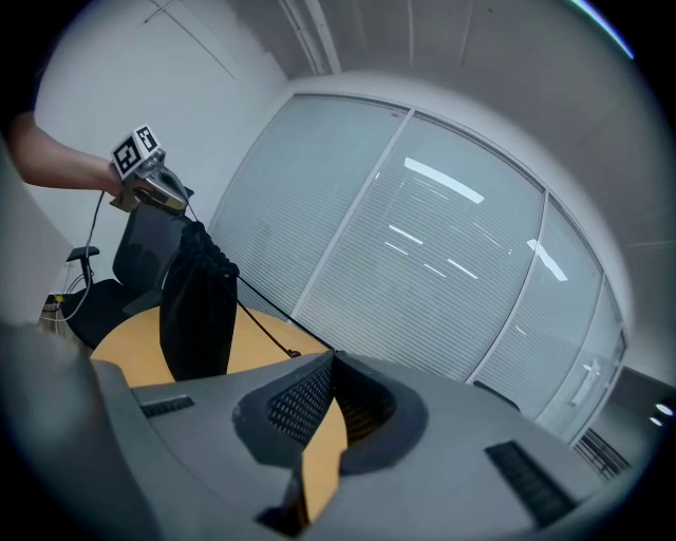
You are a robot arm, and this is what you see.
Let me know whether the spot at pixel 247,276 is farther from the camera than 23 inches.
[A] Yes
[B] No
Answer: A
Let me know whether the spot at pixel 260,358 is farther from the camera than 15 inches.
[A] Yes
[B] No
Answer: A
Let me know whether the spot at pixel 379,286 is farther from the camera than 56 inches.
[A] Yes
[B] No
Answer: B
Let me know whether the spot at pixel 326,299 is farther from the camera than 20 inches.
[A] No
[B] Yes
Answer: B
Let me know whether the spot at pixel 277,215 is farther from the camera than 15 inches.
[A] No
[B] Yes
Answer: B
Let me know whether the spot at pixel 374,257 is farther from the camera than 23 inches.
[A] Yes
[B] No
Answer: A
